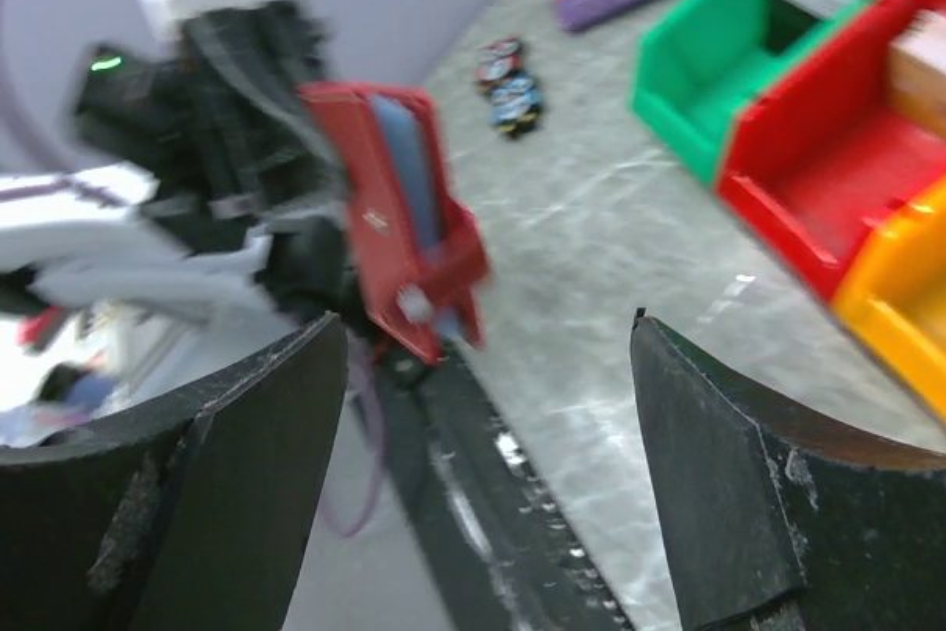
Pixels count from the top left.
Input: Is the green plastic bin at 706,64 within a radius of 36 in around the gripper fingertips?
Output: yes
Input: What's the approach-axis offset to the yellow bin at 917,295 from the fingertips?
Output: That'd be 13.5 cm.
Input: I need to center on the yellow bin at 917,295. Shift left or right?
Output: Confirmed: right.
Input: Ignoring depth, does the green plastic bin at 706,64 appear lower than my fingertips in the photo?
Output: No.
